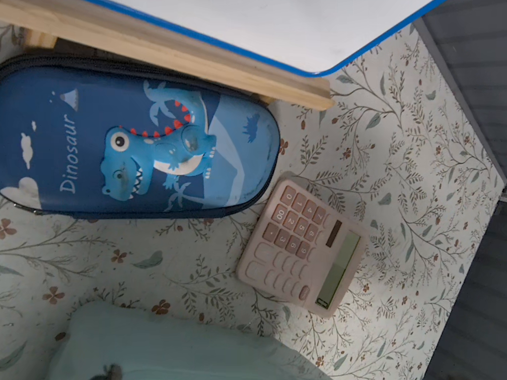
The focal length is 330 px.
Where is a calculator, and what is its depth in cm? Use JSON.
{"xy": [301, 257], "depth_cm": 39.4}
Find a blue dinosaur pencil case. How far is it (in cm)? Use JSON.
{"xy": [96, 137], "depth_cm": 23.3}
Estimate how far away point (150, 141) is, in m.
0.251
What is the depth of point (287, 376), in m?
0.290
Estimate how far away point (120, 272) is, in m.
0.298
